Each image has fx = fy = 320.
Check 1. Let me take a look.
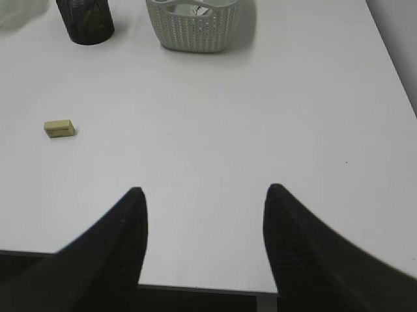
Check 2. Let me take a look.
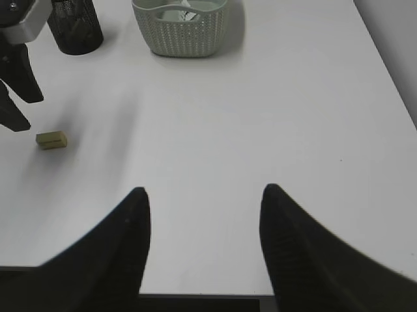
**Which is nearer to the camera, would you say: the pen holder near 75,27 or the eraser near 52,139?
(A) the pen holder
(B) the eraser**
(B) the eraser

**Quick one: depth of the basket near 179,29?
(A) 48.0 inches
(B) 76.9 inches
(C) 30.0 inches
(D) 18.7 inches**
(D) 18.7 inches

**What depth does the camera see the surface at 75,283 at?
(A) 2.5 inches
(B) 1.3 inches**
(A) 2.5 inches

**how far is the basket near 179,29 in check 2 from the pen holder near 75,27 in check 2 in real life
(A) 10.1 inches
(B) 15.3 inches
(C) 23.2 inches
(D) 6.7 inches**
(D) 6.7 inches

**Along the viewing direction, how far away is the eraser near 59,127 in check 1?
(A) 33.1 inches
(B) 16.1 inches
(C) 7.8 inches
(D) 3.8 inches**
(B) 16.1 inches

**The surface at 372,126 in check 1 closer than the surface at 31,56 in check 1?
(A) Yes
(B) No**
(A) Yes

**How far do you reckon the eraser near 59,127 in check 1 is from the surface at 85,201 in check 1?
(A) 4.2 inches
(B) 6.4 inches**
(A) 4.2 inches

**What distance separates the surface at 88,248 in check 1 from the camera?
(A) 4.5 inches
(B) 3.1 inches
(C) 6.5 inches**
(B) 3.1 inches

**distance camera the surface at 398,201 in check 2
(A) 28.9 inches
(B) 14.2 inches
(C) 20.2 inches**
(B) 14.2 inches

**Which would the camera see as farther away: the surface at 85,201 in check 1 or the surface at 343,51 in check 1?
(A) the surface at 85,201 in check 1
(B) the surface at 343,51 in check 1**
(B) the surface at 343,51 in check 1

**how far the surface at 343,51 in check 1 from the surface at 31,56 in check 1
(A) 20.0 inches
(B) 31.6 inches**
(A) 20.0 inches

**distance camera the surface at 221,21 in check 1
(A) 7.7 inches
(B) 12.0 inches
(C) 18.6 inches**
(C) 18.6 inches

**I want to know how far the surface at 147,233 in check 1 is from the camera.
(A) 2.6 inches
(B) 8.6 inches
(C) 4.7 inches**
(C) 4.7 inches

